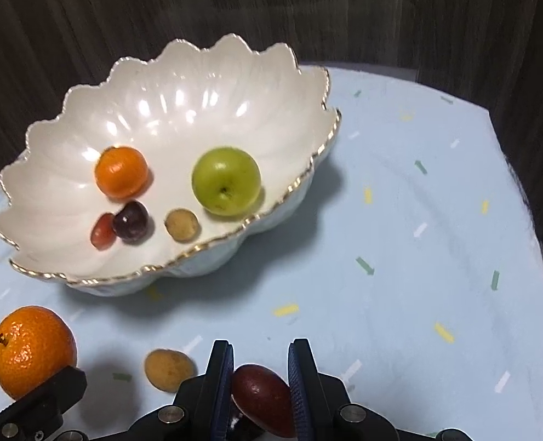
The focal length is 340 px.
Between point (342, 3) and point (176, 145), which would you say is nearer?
point (176, 145)

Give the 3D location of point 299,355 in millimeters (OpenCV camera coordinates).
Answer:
(9, 44, 103)

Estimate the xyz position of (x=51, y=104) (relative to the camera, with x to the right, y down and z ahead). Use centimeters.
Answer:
(-48.4, -27.7, 61.0)

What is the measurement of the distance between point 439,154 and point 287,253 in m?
0.17

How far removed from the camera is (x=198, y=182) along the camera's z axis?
22.2 cm

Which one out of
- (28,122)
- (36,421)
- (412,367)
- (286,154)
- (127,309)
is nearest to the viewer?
(36,421)

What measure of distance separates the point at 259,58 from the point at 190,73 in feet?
0.25

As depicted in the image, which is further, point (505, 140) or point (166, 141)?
point (505, 140)

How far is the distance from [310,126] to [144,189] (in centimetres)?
14.6

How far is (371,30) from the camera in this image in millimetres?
439

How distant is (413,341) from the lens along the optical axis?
6.96 inches

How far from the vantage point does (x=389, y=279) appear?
8.07 inches

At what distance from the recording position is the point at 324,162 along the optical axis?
0.28 m

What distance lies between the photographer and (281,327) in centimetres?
19.4

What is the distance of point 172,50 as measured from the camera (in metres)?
0.32

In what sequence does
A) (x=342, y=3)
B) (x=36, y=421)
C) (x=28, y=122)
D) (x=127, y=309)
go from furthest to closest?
(x=28, y=122)
(x=342, y=3)
(x=127, y=309)
(x=36, y=421)

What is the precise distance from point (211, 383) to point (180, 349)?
115 mm

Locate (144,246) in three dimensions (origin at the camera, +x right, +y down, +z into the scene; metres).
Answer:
(-0.093, 0.018, 0.236)

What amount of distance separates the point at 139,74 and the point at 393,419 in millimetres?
379

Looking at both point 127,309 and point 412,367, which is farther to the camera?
point 127,309

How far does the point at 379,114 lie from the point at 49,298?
13.35 inches

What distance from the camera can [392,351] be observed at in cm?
17.5

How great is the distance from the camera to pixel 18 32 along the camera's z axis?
0.45 meters
